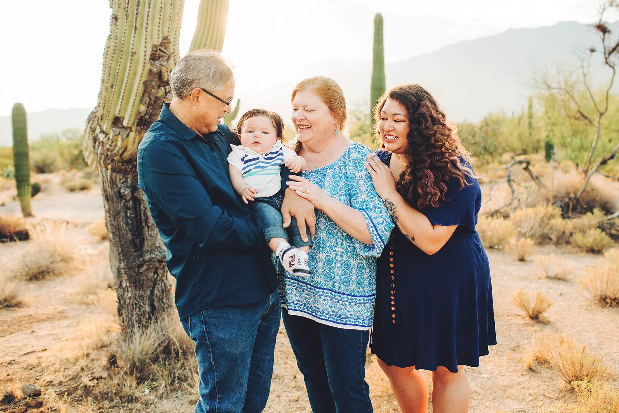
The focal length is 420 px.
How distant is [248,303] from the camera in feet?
6.69

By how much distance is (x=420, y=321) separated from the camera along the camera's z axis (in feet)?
7.50

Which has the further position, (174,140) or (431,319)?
(431,319)

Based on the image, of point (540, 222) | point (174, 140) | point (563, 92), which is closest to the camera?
point (174, 140)

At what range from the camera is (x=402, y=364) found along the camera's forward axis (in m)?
2.34

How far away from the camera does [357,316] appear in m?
2.16

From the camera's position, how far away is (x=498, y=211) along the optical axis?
32.0 ft

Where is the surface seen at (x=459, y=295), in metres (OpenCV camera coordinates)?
(0.83, 0.49, 2.30)

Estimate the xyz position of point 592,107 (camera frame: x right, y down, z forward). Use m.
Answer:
(9.48, -3.31, 14.09)

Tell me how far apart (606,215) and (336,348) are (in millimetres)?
10077

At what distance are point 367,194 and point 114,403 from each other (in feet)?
9.20

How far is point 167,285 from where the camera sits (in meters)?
3.93

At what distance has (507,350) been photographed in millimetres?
4416

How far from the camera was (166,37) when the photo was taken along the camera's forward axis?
3343 millimetres

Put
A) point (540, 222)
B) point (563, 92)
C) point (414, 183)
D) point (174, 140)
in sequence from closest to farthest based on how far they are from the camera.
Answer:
1. point (174, 140)
2. point (414, 183)
3. point (540, 222)
4. point (563, 92)

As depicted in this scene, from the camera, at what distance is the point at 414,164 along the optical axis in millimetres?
2263

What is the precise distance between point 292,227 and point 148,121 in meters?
1.91

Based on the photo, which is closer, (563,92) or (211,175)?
(211,175)

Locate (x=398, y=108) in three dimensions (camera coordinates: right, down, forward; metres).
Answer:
(0.49, -0.54, 2.31)

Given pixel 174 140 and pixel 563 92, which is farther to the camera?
pixel 563 92

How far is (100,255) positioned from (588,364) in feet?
27.0

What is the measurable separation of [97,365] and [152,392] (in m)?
0.73

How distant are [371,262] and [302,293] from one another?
0.41 metres
